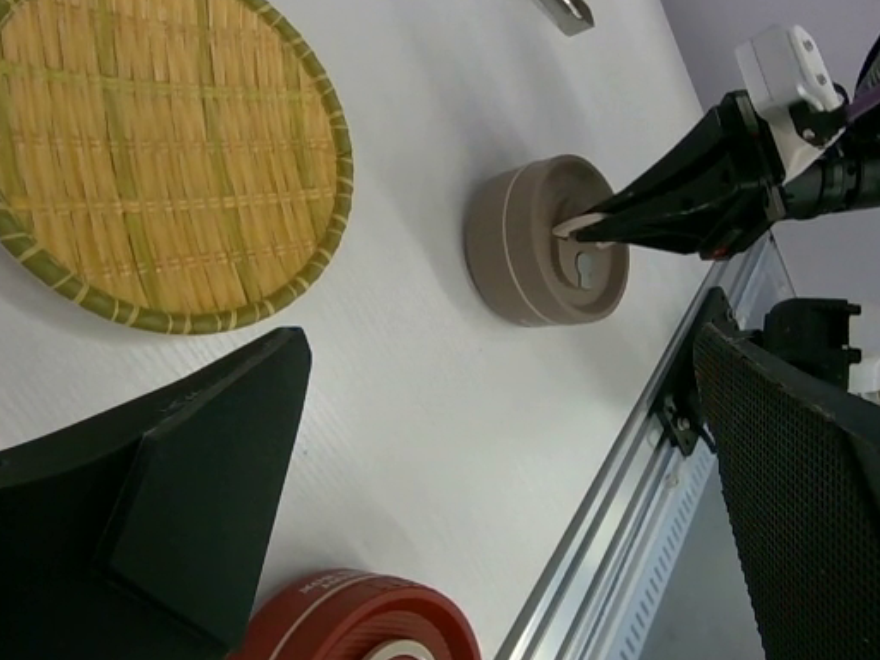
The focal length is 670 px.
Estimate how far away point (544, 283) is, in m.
0.427
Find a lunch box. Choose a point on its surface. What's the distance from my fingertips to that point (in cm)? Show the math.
Where the fingertips would meet: pixel (494, 342), depth ≈ 14.9 cm
Lunch box: pixel (517, 256), depth ≈ 43.3 cm
Ahead = object depth - fingertip depth = 43.3 - 14.9 = 28.4 cm
Right of the fingertips ≈ 1.6 cm
Down from the fingertips ≈ -1.9 cm
Straight-line distance = √(ahead² + right² + down²) = √(28.4² + 1.6² + (-1.9)²) = 28.5 cm
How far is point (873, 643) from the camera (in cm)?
7.8
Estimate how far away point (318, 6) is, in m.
0.395
